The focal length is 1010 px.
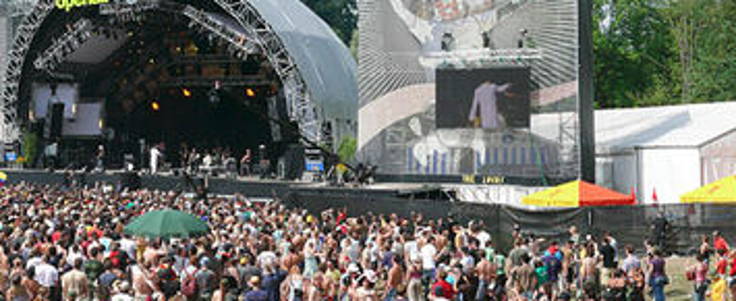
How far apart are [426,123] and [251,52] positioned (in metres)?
7.04

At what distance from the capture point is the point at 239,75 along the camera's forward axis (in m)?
44.8

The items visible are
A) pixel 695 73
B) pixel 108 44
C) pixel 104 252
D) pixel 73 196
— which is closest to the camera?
pixel 104 252

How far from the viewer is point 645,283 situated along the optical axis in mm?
19270

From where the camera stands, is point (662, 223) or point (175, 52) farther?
point (175, 52)

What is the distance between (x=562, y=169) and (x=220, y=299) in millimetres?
19763

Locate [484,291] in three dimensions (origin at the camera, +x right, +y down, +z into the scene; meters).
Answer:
(1.74, 2.16, 15.84)

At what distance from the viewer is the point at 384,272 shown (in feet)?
63.8

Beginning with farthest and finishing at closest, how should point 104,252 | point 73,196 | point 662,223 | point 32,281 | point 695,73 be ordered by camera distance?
point 695,73 → point 73,196 → point 662,223 → point 104,252 → point 32,281

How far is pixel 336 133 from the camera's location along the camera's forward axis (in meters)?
40.1

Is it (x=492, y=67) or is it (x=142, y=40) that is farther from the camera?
(x=142, y=40)

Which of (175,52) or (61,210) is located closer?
(61,210)

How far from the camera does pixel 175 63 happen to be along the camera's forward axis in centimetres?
4558

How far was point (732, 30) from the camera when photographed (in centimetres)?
4946

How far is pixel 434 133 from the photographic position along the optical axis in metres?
34.5

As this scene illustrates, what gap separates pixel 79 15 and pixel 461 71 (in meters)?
16.5

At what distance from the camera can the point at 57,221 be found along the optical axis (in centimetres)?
2129

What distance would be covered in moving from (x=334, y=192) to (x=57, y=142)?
1886 cm

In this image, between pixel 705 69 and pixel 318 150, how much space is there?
73.5ft

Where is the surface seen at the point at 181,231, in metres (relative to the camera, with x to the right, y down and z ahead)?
(-3.54, 1.54, 18.87)

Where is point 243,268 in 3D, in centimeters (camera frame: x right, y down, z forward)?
(-192, 183, 1549)

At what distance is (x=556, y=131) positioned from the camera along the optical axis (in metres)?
32.9

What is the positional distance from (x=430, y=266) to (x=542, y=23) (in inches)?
666
